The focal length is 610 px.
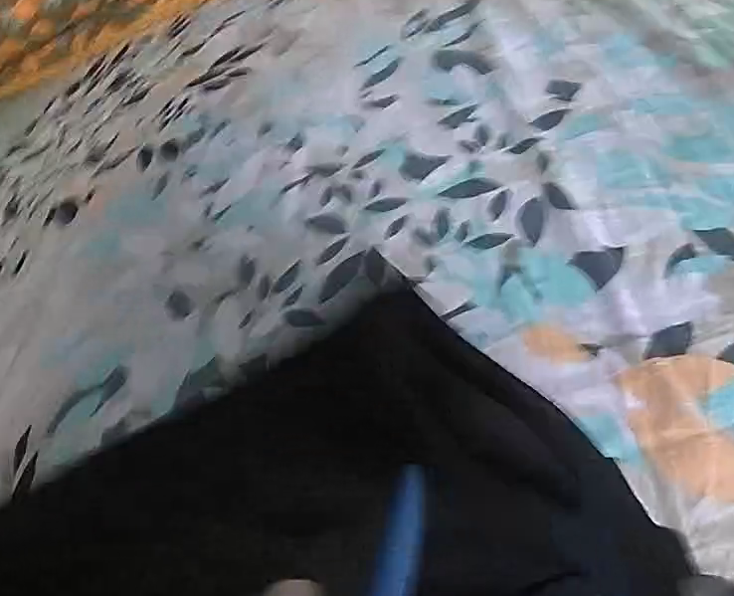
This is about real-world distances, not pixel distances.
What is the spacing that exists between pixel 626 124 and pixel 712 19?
0.464 ft

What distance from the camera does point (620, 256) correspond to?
0.250 m

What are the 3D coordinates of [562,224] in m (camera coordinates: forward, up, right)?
(0.272, 0.035, 0.090)

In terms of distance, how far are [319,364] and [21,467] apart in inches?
8.19

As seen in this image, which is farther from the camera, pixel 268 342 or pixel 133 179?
pixel 133 179

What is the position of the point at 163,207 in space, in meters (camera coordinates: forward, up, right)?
(0.414, 0.063, -0.145)

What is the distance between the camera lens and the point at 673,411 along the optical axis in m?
0.199

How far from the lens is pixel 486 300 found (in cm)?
26.1

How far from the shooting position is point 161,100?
21.52 inches

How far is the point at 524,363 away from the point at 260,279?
0.155m

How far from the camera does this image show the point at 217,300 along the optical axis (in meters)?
0.329

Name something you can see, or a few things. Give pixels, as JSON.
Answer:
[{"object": "pants", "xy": [287, 474]}]

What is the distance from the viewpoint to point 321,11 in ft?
1.777

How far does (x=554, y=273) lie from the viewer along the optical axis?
0.844 ft

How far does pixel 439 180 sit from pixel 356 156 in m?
0.065

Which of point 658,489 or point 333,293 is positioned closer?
point 658,489

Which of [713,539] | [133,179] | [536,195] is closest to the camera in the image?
[713,539]

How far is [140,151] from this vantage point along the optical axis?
1.610 ft
